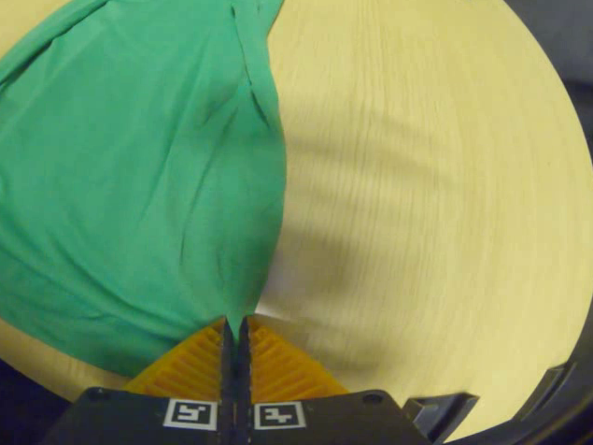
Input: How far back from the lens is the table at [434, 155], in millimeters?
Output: Depth: 178 mm.
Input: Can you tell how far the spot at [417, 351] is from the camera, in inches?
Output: Maybe 5.8 in.
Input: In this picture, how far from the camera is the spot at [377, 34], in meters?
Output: Looks like 0.202 m.
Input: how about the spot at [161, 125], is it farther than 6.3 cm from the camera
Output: Yes
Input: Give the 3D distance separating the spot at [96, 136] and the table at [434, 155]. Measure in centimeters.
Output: Close to 21.5 cm.
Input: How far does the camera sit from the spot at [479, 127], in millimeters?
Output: The camera is 192 mm from the spot at [479, 127].
